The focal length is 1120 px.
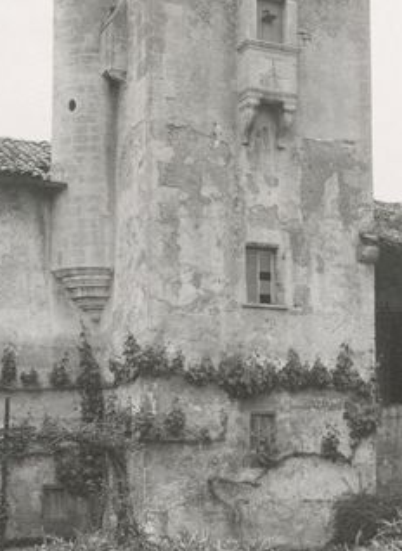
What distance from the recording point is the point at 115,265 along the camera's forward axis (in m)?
22.5

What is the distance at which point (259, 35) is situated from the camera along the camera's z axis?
22068 mm

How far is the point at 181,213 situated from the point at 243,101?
2.55 metres

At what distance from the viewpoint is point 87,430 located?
21.3 m

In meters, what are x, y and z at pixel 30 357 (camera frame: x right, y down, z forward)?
(-3.39, 1.64, 22.25)

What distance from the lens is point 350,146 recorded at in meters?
22.8

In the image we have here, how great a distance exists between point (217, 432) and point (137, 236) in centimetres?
398

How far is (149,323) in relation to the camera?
67.4 ft

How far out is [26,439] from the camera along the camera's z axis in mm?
21420

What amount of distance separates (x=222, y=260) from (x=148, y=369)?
259 centimetres

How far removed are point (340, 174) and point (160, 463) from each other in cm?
690

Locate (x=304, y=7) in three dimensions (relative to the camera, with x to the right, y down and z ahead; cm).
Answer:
(207, -537, 2283)

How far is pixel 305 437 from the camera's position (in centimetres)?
2137

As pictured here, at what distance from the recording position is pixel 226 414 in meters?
20.9

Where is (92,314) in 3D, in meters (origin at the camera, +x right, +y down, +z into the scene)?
(-2.19, 0.79, 22.72)

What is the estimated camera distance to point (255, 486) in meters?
20.9

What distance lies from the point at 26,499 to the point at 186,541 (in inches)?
358

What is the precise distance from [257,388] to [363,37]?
7.76m
